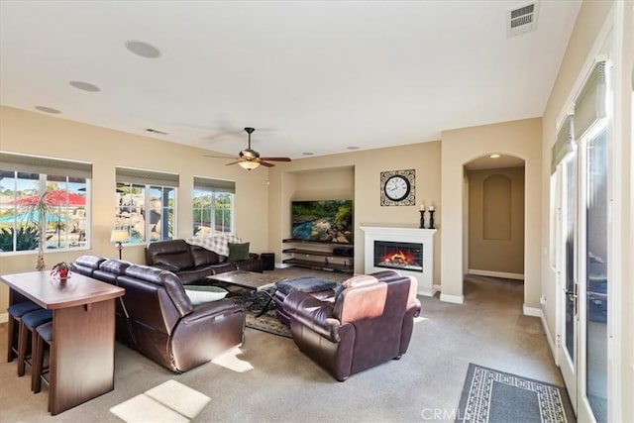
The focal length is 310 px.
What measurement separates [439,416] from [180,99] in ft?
14.2

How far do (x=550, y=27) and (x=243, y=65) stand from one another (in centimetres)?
265

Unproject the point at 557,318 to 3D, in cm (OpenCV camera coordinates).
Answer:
(244, 109, 314)

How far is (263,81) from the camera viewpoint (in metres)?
3.43

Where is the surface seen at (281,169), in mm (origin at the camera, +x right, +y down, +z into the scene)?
(-962, -1138, 8438)

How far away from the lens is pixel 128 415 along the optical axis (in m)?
2.30

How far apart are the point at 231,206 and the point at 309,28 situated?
591cm

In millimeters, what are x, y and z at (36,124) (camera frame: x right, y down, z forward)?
(-4126, -1281, 4531)

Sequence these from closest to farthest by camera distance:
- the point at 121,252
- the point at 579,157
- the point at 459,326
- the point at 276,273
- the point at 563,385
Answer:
the point at 579,157 → the point at 563,385 → the point at 459,326 → the point at 121,252 → the point at 276,273

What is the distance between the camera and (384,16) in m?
2.27

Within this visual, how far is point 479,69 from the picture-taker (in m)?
3.13

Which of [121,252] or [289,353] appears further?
[121,252]

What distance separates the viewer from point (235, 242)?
709 centimetres

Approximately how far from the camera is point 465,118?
468 centimetres

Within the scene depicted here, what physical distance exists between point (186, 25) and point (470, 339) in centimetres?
435

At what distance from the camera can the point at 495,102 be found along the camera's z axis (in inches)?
158

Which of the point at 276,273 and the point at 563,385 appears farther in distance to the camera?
the point at 276,273

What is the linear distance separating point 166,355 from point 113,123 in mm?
4017

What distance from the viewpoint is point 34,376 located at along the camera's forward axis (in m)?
2.57

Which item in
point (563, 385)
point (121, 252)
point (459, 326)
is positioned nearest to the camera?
point (563, 385)

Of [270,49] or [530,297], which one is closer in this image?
[270,49]

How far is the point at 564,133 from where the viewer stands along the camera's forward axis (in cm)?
254

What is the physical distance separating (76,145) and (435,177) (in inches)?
249
